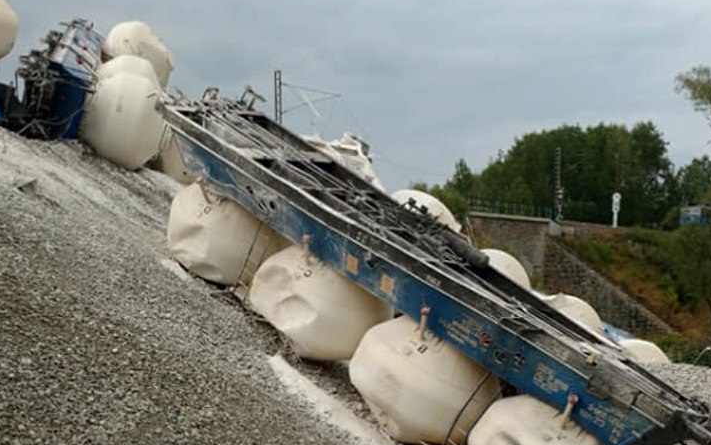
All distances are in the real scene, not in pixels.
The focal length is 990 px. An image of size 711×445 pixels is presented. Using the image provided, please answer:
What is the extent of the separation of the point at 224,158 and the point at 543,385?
15.6 ft

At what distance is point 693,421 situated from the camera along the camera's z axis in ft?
22.2

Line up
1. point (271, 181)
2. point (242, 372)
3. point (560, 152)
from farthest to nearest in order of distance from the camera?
point (560, 152) → point (271, 181) → point (242, 372)

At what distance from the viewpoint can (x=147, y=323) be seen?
839cm

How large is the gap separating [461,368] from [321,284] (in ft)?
5.78

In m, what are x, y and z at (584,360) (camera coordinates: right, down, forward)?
(1.67, 1.01, 7.23)

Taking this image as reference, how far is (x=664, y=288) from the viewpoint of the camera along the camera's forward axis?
135ft

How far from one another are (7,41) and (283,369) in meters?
7.96

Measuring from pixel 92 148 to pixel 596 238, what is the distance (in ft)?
106

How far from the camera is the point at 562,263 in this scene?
43.3 m

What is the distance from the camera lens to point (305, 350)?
364 inches

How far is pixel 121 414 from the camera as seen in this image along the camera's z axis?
6.29 meters

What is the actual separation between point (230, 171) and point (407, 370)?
142 inches

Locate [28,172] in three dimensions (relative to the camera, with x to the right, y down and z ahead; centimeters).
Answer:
(-405, -62, 1220)

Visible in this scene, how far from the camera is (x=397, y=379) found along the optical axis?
8012 mm

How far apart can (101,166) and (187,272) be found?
5.55m

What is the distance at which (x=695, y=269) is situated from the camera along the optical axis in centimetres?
3563

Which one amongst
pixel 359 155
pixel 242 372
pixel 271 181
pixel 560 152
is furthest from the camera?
pixel 560 152

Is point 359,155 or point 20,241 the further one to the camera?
point 359,155

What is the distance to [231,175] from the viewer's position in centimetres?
1059

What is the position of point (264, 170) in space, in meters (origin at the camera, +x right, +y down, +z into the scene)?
(-0.95, -0.54, 10.25)

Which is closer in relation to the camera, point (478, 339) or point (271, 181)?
point (478, 339)

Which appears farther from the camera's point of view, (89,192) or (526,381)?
(89,192)
